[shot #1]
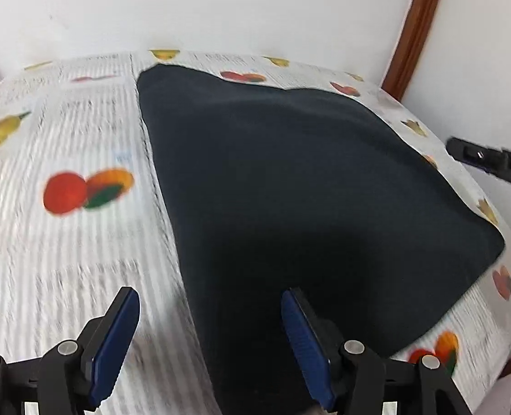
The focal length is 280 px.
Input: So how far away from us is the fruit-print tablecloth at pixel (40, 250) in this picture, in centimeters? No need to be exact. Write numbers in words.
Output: Sixteen centimetres
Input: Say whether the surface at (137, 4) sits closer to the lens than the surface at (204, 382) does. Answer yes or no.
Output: No
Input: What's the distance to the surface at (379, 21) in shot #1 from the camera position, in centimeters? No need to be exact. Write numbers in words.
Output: Fifty-eight centimetres
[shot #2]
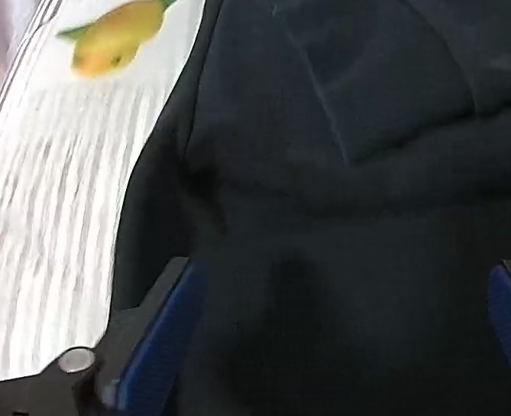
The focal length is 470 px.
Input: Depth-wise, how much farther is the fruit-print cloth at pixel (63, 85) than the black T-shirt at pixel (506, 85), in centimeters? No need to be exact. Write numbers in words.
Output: Seven centimetres
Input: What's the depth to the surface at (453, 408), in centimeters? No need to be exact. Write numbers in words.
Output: Fourteen centimetres
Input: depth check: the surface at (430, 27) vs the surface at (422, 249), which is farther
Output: The surface at (430, 27)
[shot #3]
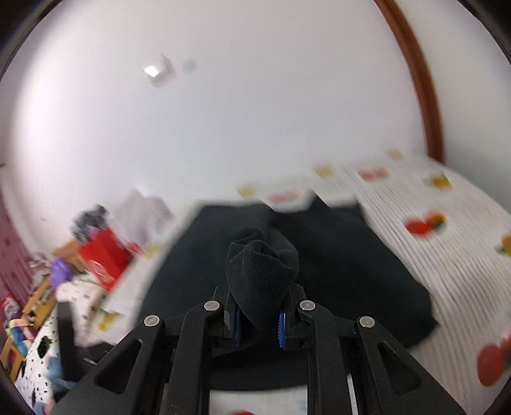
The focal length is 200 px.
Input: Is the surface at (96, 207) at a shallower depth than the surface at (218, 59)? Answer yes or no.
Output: No
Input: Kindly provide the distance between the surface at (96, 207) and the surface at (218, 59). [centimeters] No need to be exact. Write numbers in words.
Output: Seventy-nine centimetres
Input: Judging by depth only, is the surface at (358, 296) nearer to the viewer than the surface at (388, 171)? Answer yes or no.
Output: Yes
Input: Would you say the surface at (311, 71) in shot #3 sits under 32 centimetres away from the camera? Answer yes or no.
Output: No
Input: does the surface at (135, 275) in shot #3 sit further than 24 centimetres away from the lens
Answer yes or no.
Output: Yes
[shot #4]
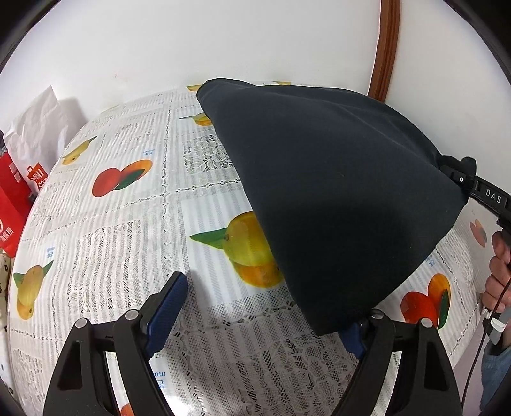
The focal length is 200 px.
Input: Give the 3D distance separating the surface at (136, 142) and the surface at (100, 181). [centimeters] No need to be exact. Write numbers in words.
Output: Nine centimetres
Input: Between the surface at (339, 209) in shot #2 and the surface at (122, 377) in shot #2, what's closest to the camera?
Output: The surface at (122, 377) in shot #2
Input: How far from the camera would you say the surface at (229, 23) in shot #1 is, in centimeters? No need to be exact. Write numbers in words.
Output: Forty-eight centimetres
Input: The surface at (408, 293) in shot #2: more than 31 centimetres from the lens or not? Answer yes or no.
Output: No
